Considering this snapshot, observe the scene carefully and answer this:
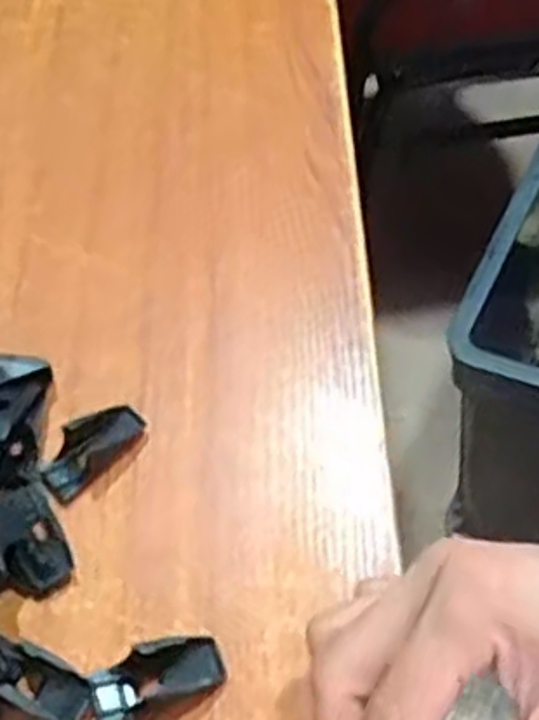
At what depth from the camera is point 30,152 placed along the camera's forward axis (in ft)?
1.617

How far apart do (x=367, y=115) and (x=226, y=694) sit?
862 mm

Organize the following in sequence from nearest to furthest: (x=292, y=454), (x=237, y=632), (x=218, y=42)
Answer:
1. (x=237, y=632)
2. (x=292, y=454)
3. (x=218, y=42)

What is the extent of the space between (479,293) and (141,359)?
0.419 meters

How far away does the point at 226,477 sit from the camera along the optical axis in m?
0.364

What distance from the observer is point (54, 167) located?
48.3 cm

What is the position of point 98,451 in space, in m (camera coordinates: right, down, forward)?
(-0.064, 0.034, 0.373)

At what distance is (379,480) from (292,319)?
84 millimetres

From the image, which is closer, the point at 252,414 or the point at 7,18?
the point at 252,414

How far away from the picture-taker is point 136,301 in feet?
1.377

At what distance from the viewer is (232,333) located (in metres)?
0.403

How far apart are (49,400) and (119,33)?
0.246 meters

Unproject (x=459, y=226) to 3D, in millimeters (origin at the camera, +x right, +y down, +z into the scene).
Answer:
(219, -154, 1141)

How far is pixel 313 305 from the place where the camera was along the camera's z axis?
15.96 inches

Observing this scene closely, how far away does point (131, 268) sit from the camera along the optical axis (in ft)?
1.423

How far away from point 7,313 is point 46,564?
0.424 feet

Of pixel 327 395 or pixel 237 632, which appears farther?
pixel 327 395

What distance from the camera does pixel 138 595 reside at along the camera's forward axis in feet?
1.110

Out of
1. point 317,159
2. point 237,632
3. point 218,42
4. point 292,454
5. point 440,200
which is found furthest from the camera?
point 440,200

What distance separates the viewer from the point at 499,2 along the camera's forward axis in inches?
35.61

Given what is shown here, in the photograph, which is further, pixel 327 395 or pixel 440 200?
pixel 440 200

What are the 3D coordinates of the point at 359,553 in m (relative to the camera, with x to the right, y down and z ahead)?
(0.030, 0.065, 0.334)

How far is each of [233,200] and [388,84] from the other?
2.115 feet
